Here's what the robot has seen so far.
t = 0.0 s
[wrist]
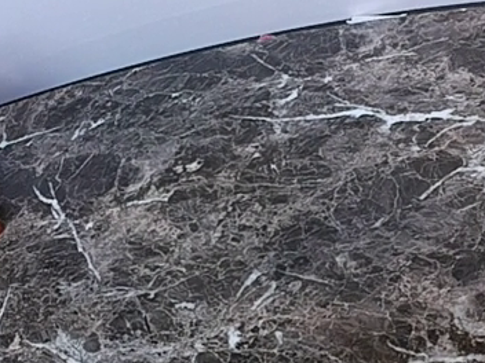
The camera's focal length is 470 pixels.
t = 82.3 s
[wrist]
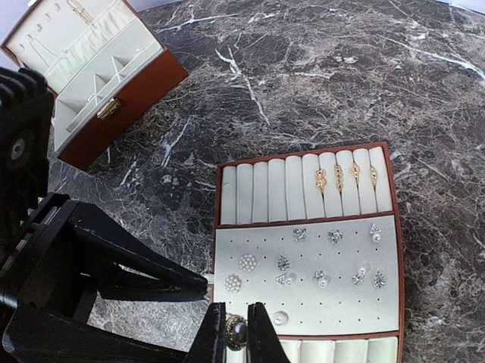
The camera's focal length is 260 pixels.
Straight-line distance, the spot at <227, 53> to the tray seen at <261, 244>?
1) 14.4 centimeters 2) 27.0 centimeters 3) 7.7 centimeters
2) 27.0 centimeters
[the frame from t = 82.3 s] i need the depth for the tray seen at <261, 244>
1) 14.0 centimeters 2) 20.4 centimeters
2) 20.4 centimeters
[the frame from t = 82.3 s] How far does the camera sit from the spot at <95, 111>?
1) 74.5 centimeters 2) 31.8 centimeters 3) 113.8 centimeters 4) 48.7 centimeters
2) 31.8 centimeters
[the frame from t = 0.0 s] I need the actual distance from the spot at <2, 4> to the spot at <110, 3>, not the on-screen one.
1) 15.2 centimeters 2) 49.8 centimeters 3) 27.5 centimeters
1) 15.2 centimeters
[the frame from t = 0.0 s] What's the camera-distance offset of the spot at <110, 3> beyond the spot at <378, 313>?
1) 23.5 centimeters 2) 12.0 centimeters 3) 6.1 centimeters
1) 23.5 centimeters
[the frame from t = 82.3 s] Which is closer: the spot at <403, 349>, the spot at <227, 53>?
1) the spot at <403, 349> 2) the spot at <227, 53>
1) the spot at <403, 349>
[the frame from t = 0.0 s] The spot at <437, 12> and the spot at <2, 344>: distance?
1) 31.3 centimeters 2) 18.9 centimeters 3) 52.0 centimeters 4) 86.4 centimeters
3) 52.0 centimeters
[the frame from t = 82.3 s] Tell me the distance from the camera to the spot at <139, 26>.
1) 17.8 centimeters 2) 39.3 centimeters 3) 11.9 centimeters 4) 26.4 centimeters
2) 39.3 centimeters
